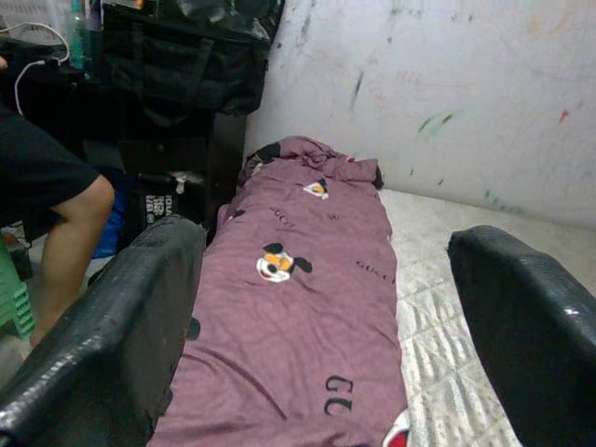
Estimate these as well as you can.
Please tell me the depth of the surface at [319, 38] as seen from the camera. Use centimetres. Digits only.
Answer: 130.2
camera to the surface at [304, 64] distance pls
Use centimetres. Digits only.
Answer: 134.0
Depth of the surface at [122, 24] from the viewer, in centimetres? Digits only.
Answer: 98.3
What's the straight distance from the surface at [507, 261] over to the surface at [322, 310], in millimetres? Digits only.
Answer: 623
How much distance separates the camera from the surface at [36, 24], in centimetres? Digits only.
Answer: 118.6
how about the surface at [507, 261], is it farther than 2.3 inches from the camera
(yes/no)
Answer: yes
